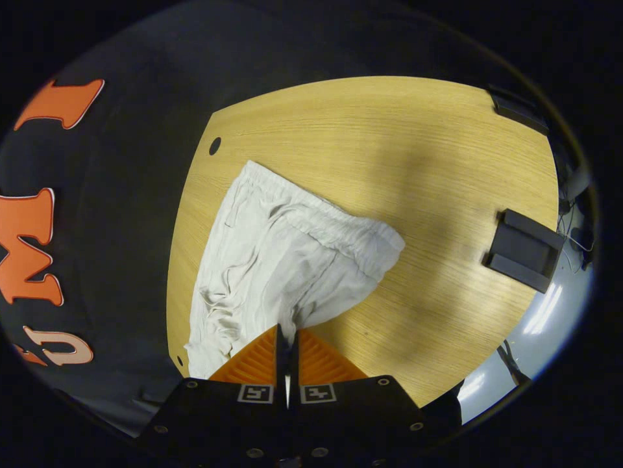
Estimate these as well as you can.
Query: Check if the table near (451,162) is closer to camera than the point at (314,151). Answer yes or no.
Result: Yes.
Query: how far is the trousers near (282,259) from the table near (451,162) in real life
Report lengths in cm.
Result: About 22.3 centimetres.
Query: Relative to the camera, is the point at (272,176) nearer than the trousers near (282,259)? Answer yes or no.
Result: No.
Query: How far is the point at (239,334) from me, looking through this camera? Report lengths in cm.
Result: About 27.6 centimetres.
